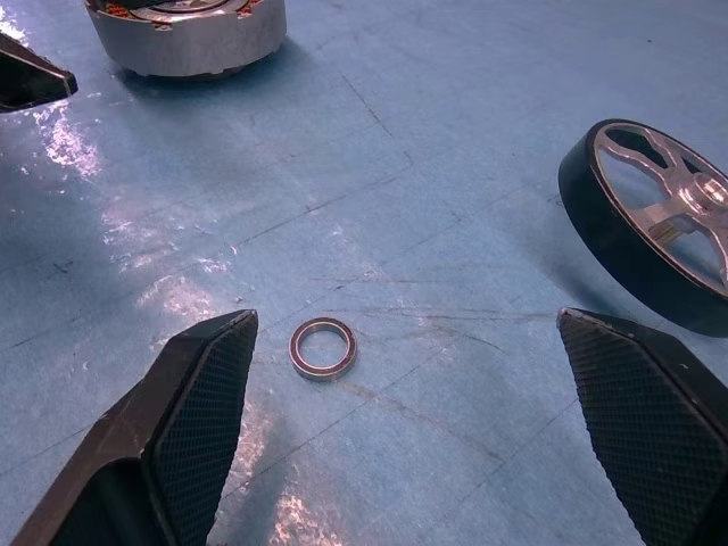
<question>Give me the range from the camera to the spot at pixel (261,471). (in centimetres) No need to be exact. Spell it out.</question>
<answer>Twelve centimetres.</answer>
<question>Looking at this photo, what's the depth of the spot at pixel (407,313) (centimetres)? No need to be exact. Spell it out.</question>
<answer>Fifteen centimetres.</answer>
<question>Taking depth into account, what's the distance between the spot at pixel (332,527) and the spot at pixel (199,360) (centimetres)? No need to be exact. Spell it out.</question>
<answer>Six centimetres.</answer>
<question>What distance separates the spot at pixel (332,527) from the camera (centimetres)? No need to be exact. Spell it out.</question>
<answer>Eleven centimetres.</answer>
<question>Estimate how far from the lens the spot at pixel (369,205) is. (in centimetres) No need to be exact. Spell it out.</question>
<answer>Eighteen centimetres.</answer>
